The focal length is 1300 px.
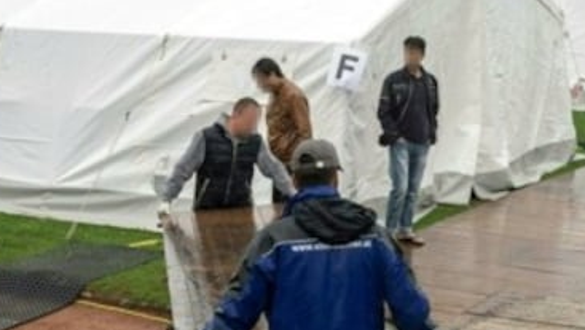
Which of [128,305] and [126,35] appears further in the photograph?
[126,35]

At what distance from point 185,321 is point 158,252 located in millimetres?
4995

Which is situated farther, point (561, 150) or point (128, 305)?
point (561, 150)

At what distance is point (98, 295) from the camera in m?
10.8

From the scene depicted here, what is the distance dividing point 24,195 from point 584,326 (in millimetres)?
8995

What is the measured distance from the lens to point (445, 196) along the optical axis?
553 inches

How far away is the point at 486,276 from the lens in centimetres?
1148

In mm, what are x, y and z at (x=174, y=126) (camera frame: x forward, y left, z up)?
(13292, 1180, 380)

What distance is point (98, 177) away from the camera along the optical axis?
13.7 metres

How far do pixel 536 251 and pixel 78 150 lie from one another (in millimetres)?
4931

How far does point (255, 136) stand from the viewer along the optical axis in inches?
371

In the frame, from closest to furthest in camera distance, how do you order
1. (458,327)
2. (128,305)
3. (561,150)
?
(458,327)
(128,305)
(561,150)

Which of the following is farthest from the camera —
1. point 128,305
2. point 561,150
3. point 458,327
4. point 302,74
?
point 561,150

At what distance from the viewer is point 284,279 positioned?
5.19 metres

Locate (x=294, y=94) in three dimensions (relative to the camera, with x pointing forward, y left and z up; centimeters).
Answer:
(1087, -2, 58)

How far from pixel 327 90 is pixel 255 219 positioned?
3.36 metres

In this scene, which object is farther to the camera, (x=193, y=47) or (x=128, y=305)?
(x=193, y=47)

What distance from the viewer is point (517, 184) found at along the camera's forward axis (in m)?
15.0

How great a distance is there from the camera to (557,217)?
13.7 m

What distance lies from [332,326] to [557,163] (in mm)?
11472

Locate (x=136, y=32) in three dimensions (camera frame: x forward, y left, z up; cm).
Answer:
(1373, 160, 136)

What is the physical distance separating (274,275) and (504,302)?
2062 mm

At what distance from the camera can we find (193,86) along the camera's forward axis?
13314 mm
